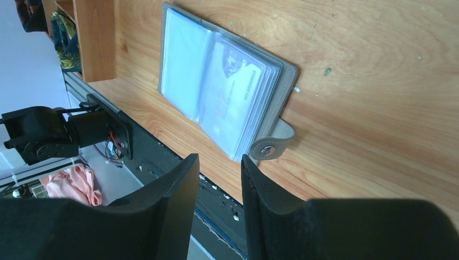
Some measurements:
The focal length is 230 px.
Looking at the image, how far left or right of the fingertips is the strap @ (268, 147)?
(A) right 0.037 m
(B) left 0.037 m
(A)
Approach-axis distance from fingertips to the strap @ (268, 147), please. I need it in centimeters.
2.2 cm
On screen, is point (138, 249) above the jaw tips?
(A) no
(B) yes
(A)
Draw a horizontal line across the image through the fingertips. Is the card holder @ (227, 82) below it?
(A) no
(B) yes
(A)
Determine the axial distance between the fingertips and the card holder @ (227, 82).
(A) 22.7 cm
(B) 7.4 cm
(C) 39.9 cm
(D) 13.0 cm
(B)
